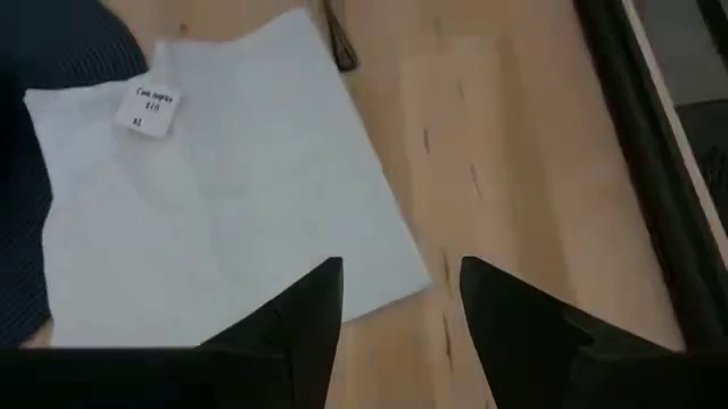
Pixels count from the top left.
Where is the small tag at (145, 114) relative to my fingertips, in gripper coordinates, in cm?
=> 18.2 left, 2.4 up, 19.5 forward
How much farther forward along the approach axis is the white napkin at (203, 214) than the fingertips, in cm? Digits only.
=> 13.9
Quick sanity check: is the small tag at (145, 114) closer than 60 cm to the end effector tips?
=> Yes.
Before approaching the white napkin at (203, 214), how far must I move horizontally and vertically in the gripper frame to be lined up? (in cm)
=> 12.3 left, 3.7 down
